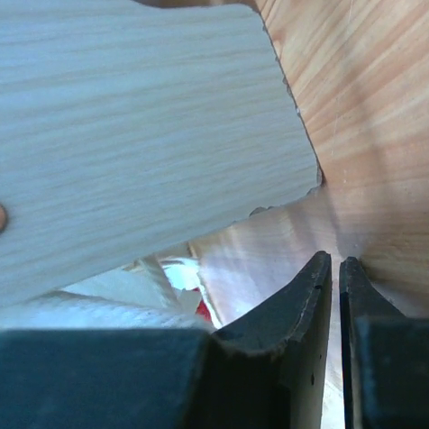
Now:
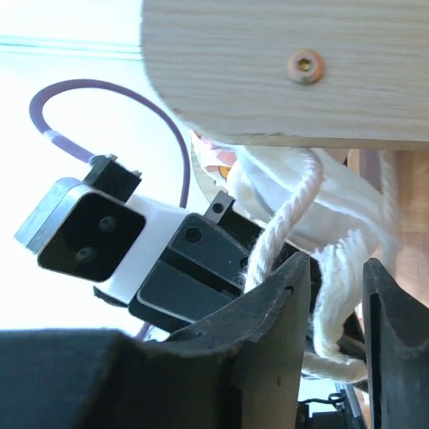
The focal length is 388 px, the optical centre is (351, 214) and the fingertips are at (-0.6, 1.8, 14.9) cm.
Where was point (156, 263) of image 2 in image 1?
out of view
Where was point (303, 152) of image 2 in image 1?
[49, 300]
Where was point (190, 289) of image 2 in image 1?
out of view
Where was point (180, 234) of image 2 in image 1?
out of view
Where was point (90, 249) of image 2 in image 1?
out of view
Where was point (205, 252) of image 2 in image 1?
out of view
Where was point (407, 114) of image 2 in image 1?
[142, 225]
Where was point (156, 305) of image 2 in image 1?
out of view
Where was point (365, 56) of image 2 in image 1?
[61, 175]
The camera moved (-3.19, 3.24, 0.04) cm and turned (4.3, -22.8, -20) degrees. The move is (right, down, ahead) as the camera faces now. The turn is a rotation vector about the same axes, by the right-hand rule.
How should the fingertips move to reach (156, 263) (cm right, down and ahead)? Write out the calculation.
Match in image 1: out of view, so can't triangulate
Estimated depth: about 19.1 cm
Right of the camera = (x - centre x) * depth / focal length = (156 - 351) * 19.1 / 388 = -9.6 cm
Down from the camera = (y - centre y) * depth / focal length = (263 - 214) * 19.1 / 388 = 2.4 cm
From the fingertips = (right, down, depth) - fingertips = (-9.6, 2.4, 19.1) - (-0.6, 1.8, 14.9) = (-9.0, 0.6, 4.2) cm
Between the fingers? no
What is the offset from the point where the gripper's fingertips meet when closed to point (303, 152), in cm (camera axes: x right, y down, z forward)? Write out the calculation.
Match in image 1: (49, 300)
Lens distortion: small
With the camera's turn undone = (49, 300) rotated by (-4.3, 22.8, 20) degrees = (230, 246)
Disparity in y = 246 - 152 = 94 px
Pixels from centre = 246 - 214 = 32 px
Depth = (focal length * move down - pixels from centre * move ahead) / disparity = (388 * 3.24 - 32 * 0.04) / 94 = (1257.12 - 1.28) / 94 = 1255.84 / 94 = 13.4 cm
Right of the camera = (x - centre x) * depth / focal length = (303 - 351) * 13.4 / 388 = -1.7 cm
Down from the camera = (y - centre y) * depth / focal length = (152 - 214) * 13.4 / 388 = -2.1 cm
From the fingertips = (right, down, depth) - fingertips = (-1.7, -2.1, 13.4) - (-0.6, 1.8, 14.9) = (-1.1, -3.9, -1.5) cm
Between the fingers? no
